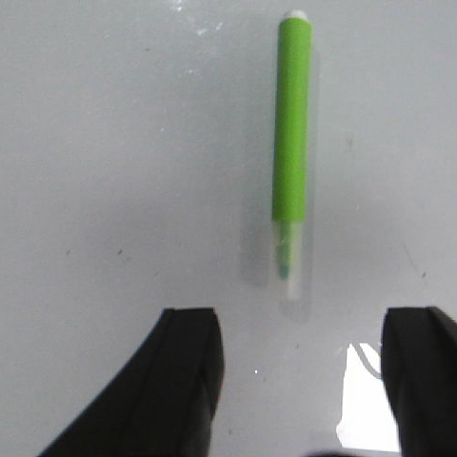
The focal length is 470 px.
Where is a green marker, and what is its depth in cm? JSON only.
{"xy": [288, 194], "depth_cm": 22.7}
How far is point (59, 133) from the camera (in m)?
0.237
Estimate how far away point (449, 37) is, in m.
0.235
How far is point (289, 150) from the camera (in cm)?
22.7
